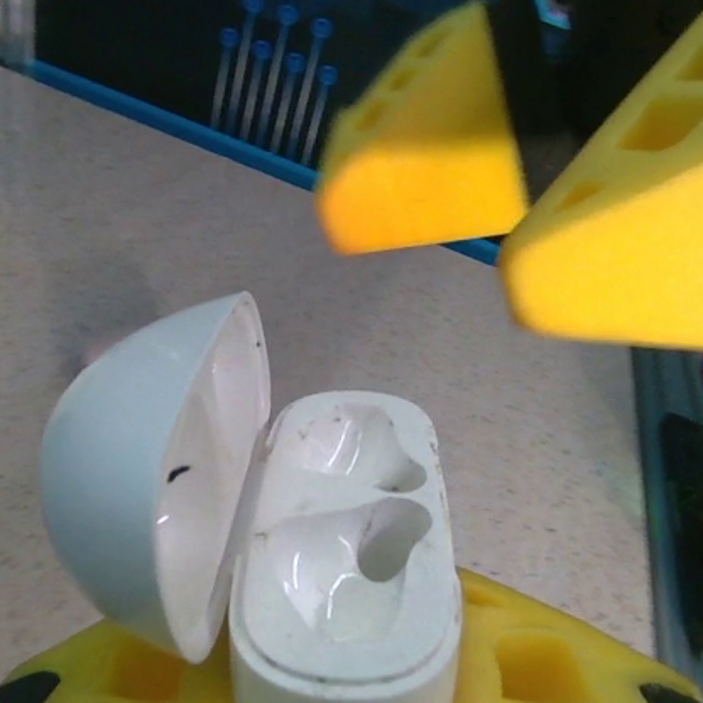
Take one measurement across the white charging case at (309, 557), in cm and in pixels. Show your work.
Actual span ≈ 4.3 cm
Endpoints: (104, 355), (452, 699)
Span in pixels = √((452 - 104)² + (699 - 355)²) = 489 px
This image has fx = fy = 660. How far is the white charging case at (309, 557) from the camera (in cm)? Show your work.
Depth = focal length × actual span / span in pixels = 660 × 4.3 / 489 = 5.8 cm
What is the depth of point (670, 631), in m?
0.338
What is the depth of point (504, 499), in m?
0.381
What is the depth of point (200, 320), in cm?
7.0
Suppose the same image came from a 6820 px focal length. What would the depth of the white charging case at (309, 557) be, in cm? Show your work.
Depth = focal length × actual span / span in pixels = 6820 × 4.3 / 489 = 60.0 cm
